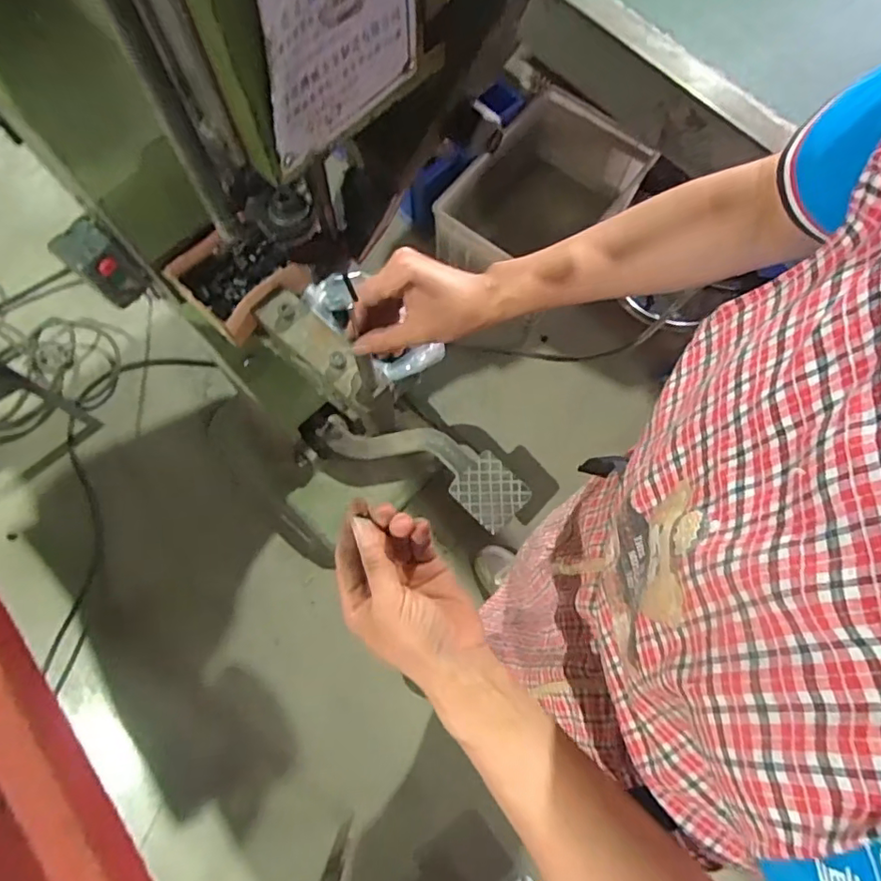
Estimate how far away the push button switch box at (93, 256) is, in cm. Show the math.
Endpoints: (65, 230), (139, 298)
Actual size: about 11.0 cm
Size in pixels = sqrt((139 - 65)^2 + (298 - 230)^2) = 100 px
Focal length: about 560 px
Depth = focal length * actual size / size in pixels = 560 * 11.0 / 100 = 61.6 cm
